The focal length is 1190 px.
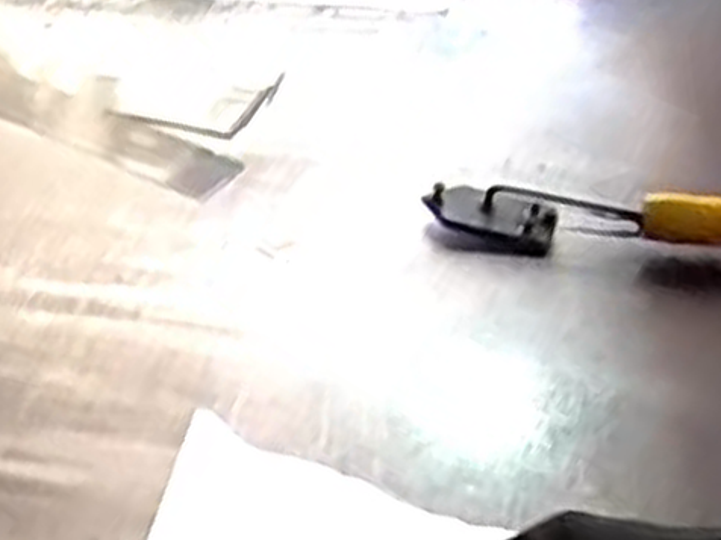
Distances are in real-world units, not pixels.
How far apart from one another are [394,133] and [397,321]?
25.0 centimetres

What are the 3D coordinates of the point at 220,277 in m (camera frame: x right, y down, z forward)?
(-0.115, 0.006, 0.971)

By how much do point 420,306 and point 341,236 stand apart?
0.402 feet

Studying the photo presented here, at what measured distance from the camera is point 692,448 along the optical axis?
0.87m

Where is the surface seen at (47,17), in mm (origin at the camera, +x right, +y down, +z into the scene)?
(-358, -290, 1338)

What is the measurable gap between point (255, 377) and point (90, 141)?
37.0 cm

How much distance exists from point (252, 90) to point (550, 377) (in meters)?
0.47

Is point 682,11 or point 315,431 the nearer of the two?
point 315,431

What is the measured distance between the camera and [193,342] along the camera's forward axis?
91.5cm

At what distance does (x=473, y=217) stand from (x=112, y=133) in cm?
37.5

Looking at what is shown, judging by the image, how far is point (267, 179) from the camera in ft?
3.50

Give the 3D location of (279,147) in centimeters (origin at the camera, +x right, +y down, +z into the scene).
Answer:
(-7.5, -11.4, 110.3)

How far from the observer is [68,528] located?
782 mm

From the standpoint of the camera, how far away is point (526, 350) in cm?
90.3

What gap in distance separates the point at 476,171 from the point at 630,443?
0.984ft

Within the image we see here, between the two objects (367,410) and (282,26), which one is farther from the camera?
(282,26)

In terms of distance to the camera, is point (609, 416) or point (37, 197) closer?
point (609, 416)

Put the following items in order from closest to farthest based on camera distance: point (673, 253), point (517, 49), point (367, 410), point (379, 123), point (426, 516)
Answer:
point (426, 516), point (367, 410), point (673, 253), point (379, 123), point (517, 49)

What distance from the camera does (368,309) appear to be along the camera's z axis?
0.93 m

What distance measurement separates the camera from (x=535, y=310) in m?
0.93

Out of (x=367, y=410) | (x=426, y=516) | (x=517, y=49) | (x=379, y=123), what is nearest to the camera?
(x=426, y=516)

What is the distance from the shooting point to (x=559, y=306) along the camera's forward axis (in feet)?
3.06

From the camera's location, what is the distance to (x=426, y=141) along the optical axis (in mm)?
1089
